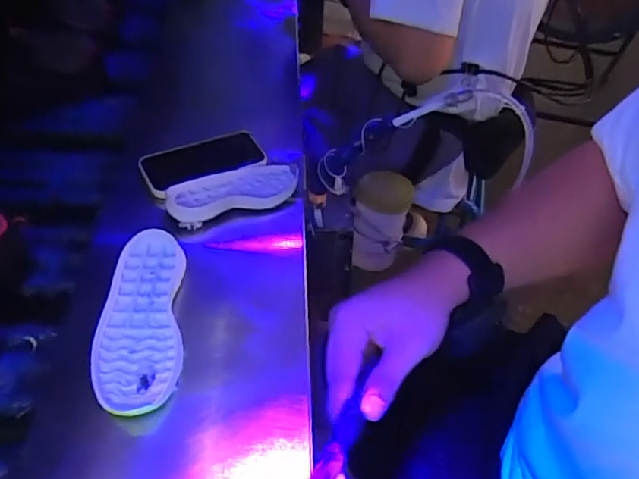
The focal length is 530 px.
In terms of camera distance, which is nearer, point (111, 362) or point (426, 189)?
point (111, 362)

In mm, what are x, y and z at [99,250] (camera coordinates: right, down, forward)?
(-269, 13, 643)

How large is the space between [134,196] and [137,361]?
255 mm

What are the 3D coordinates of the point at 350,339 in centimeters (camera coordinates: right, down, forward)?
(2.4, 7.6, 39.7)

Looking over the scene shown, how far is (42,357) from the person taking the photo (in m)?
0.545

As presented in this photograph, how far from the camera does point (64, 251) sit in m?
0.635

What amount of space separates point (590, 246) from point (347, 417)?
0.271 m

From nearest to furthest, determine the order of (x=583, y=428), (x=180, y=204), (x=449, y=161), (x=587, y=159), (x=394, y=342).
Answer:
(x=583, y=428) → (x=394, y=342) → (x=587, y=159) → (x=180, y=204) → (x=449, y=161)

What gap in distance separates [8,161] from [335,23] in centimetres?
75.9

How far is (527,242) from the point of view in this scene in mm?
473

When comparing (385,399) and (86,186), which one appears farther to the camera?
(86,186)

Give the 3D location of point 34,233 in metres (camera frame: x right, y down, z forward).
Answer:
(-0.348, -0.007, 0.645)

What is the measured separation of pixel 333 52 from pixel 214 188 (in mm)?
544

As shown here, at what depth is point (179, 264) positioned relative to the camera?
56.1cm

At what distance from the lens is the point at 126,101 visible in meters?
0.835

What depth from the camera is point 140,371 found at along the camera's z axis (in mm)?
482

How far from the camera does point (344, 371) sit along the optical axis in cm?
39.2

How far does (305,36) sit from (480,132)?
1.892ft

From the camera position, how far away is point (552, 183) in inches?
18.64

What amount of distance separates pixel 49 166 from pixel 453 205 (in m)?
0.654

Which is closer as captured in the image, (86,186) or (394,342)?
(394,342)

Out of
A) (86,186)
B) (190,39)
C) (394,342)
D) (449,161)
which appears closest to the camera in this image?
(394,342)

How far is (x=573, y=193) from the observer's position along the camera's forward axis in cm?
46.4
